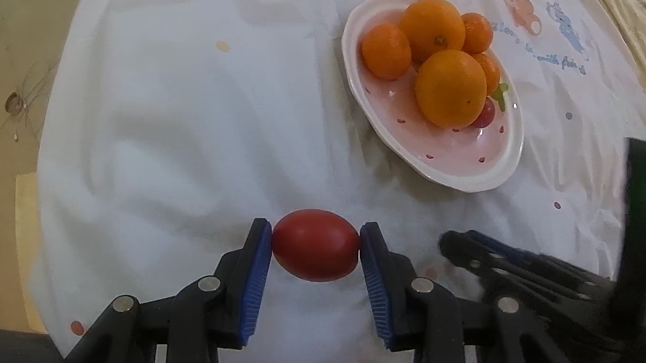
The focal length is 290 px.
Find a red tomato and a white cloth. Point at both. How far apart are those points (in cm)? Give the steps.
Red tomato: at (316, 243), depth: about 11.1 cm
White cloth: at (202, 110), depth: about 16.5 cm
Gap across the image: about 9.1 cm
Depth gap = 16.5 - 11.1 = 5.4 cm
Straight-line distance = sqrt(gap across the image^2 + depth gap^2) = sqrt(9.1^2 + 5.4^2) = 10.6 cm
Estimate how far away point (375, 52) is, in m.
0.21
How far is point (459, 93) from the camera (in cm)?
19.5
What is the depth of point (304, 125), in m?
0.19
